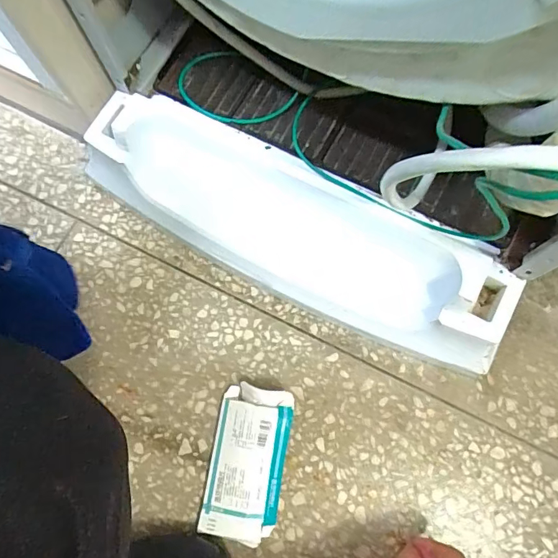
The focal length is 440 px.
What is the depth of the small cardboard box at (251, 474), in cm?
45.4
